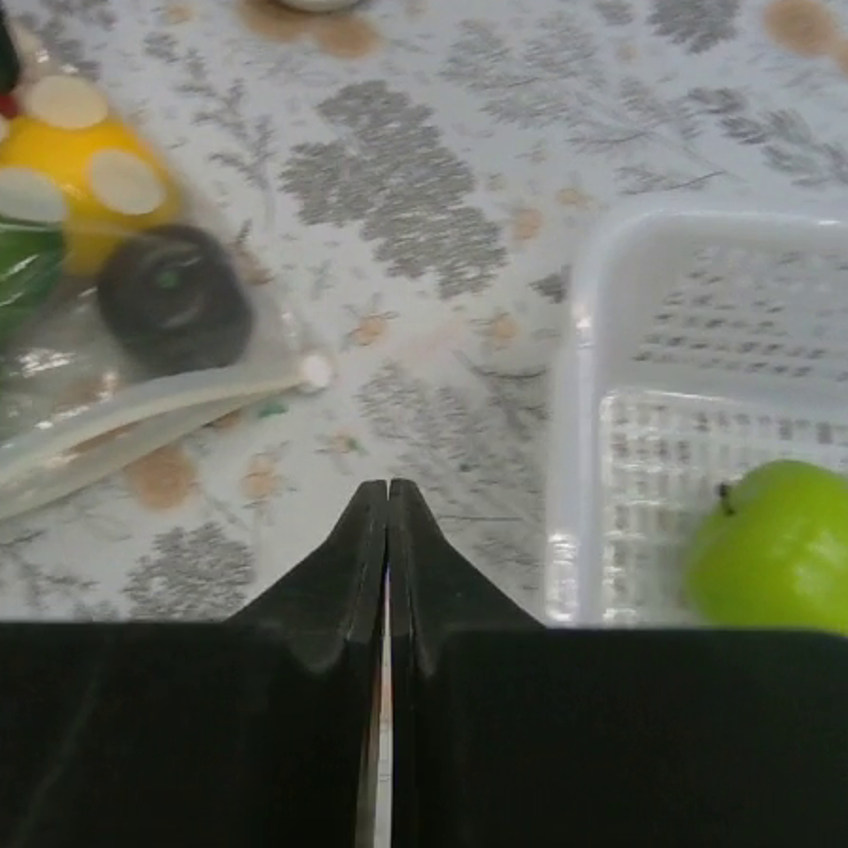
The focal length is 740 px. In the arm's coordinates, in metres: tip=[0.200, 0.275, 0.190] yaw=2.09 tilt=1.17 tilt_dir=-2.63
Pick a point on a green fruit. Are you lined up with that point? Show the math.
Green fruit: at (799, 546)
Going straight down, the gripper lands at: (382, 567)
Error right in the picture ≈ 0.144 m
Error up in the picture ≈ 0.002 m
Picture right, in the arm's axes = (cos(yaw), sin(yaw)) = (cos(2.09), sin(2.09)) = (-0.496, 0.868)
Picture up, in the arm's axes = (-sin(yaw), cos(yaw)) = (-0.868, -0.496)
Move = error right × picture right + error up × picture up = 0.144 × (-0.496, 0.868) + 0.002 × (-0.868, -0.496) = (-0.073, 0.124) m
New position = tip + move = (0.200, 0.275) + (-0.073, 0.124) = (0.127, 0.399) m
Distance to move = √((-0.073)² + 0.124²) = 0.144 m
Lined up (within 0.02 m)? 0.144 ≥ 0.02, so no
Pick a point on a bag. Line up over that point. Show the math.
Bag: at (23, 308)
Going straight down, the gripper lands at: (382, 567)
Error right in the picture ≈ -0.129 m
Error up in the picture ≈ 0.082 m
Picture right, in the arm's axes = (cos(yaw), sin(yaw)) = (cos(2.09), sin(2.09)) = (-0.496, 0.868)
Picture up, in the arm's axes = (-sin(yaw), cos(yaw)) = (-0.868, -0.496)
Move = error right × picture right + error up × picture up = -0.129 × (-0.496, 0.868) + 0.082 × (-0.868, -0.496) = (-0.007, -0.153) m
New position = tip + move = (0.200, 0.275) + (-0.007, -0.153) = (0.193, 0.122) m
Distance to move = √((-0.007)² + (-0.153)²) = 0.153 m
Lined up before moving (within 0.02 m)? 0.153 ≥ 0.02, so no
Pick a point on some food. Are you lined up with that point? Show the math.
Food: at (170, 295)
Going straight down, the gripper lands at: (382, 567)
Error right in the picture ≈ -0.084 m
Error up in the picture ≈ 0.099 m
Picture right, in the arm's axes = (cos(yaw), sin(yaw)) = (cos(2.09), sin(2.09)) = (-0.496, 0.868)
Picture up, in the arm's axes = (-sin(yaw), cos(yaw)) = (-0.868, -0.496)
Move = error right × picture right + error up × picture up = -0.084 × (-0.496, 0.868) + 0.099 × (-0.868, -0.496) = (-0.044, -0.122) m
New position = tip + move = (0.200, 0.275) + (-0.044, -0.122) = (0.156, 0.153) m
Distance to move = √((-0.044)² + (-0.122)²) = 0.130 m
Lined up (within 0.02 m)? 0.130 ≥ 0.02, so no
